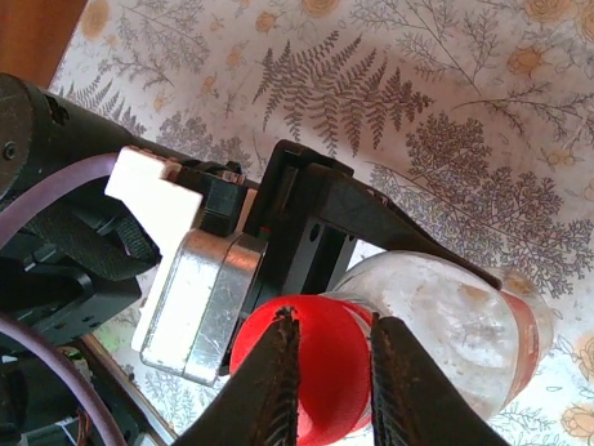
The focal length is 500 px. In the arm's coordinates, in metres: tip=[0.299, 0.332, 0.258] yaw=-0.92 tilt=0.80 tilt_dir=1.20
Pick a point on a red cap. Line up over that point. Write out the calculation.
Red cap: pixel (322, 380)
Going straight down, the gripper lands at: (337, 342)
Offset right in the picture ≈ -0.002 m
Offset up in the picture ≈ -0.006 m
Picture right, in the arm's axes = (cos(yaw), sin(yaw)) = (cos(-0.92), sin(-0.92)) = (0.606, -0.796)
Picture up, in the arm's axes = (-sin(yaw), cos(yaw)) = (0.796, 0.606)
Move = offset right × picture right + offset up × picture up = -0.002 × (0.606, -0.796) + (-0.006) × (0.796, 0.606) = (-0.006, -0.002) m
New position = tip + move = (0.299, 0.332) + (-0.006, -0.002) = (0.293, 0.330) m
Distance to move = √((-0.006)² + (-0.002)²) = 0.006 m
Lined up to begin with (within 0.02 m)? 0.006 < 0.02, so yes
